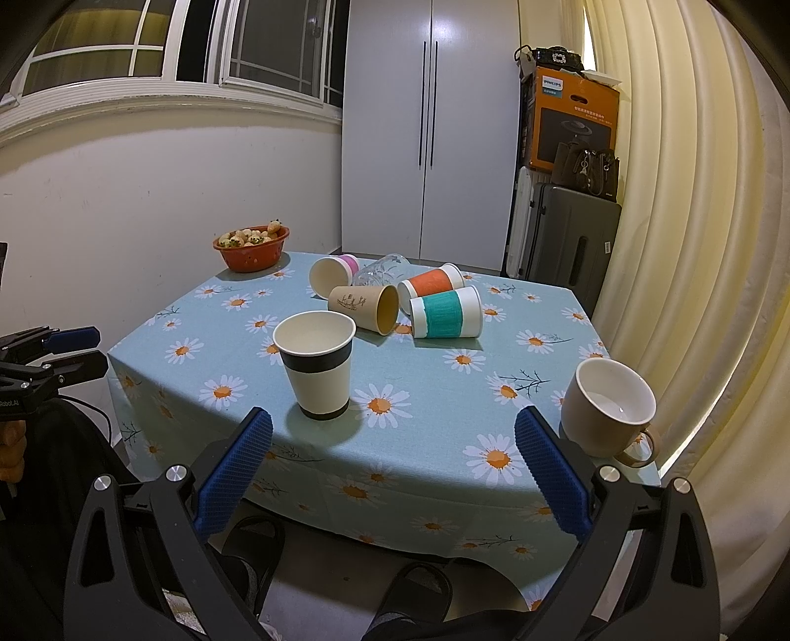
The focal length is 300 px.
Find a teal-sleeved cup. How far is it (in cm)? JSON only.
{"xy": [448, 314], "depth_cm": 39.5}
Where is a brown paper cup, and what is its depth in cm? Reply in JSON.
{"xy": [371, 308], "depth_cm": 39.7}
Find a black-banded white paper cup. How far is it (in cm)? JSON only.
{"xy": [314, 341], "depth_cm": 28.7}
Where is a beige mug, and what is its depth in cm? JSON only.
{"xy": [610, 390], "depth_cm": 26.5}
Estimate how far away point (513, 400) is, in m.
0.324
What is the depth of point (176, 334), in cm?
40.9
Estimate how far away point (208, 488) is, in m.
0.061
